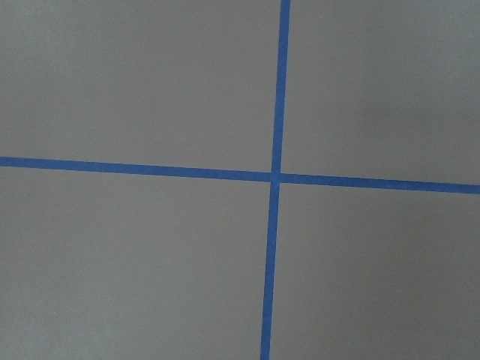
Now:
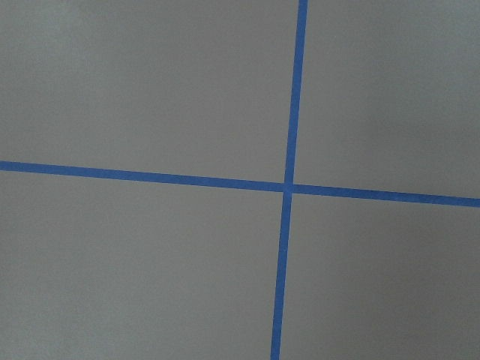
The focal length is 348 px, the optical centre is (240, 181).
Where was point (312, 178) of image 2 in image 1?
[300, 167]
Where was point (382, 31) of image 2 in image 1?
[371, 11]
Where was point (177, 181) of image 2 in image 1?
[160, 173]
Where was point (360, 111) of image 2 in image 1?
[349, 96]
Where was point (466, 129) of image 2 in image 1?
[461, 112]
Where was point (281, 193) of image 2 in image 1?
[268, 183]
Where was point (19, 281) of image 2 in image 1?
[1, 278]
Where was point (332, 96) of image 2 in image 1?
[320, 80]
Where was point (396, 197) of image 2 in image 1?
[388, 185]
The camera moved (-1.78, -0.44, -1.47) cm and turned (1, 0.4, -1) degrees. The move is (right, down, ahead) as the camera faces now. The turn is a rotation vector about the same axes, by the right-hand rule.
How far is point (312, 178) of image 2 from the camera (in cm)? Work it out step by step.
Same point in image 1: (300, 167)
Lens distortion: small
Without the rotation = (300, 167) rotated by (-1, -0.4, 1) degrees = (298, 174)
Disparity in x = 298 - 312 = -14 px
Pixels from centre = 298 - 240 = 58 px
Depth = (focal length × move right - pixels from centre × move ahead) / disparity = (348 × (-1.78) - 58 × (-1.47)) / (-14) = (-619.44 - (-85.26)) / (-14) = -534.18 / (-14) = 38.2 cm
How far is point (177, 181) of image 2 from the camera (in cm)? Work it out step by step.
Same point in image 1: (160, 173)
Lens distortion: small
Without the rotation = (160, 173) rotated by (-1, -0.4, 1) degrees = (158, 178)
Disparity in x = 158 - 177 = -19 px
Pixels from centre = 158 - 240 = -82 px
Depth = (focal length × move right - pixels from centre × move ahead) / disparity = (348 × (-1.78) - (-82) × (-1.47)) / (-19) = (-619.44 - 120.54) / (-19) = -739.98 / (-19) = 38.9 cm
